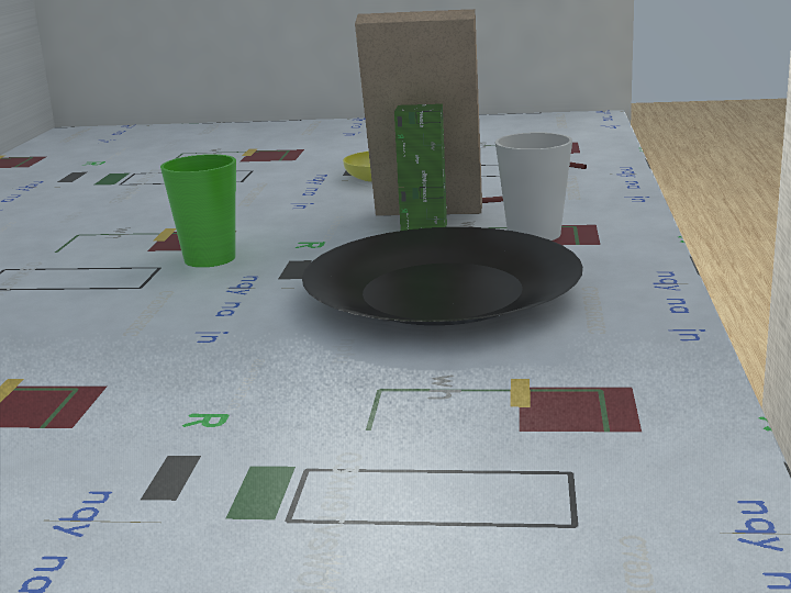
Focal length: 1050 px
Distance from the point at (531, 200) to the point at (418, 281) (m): 0.160 m
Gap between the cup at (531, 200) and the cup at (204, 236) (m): 0.256 m
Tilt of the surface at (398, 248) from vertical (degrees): 66°
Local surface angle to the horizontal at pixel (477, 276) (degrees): 0°
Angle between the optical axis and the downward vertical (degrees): 69°
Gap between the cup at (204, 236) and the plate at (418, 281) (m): 0.112 m
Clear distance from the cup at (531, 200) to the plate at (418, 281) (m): 0.034 m
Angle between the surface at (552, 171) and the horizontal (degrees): 83°
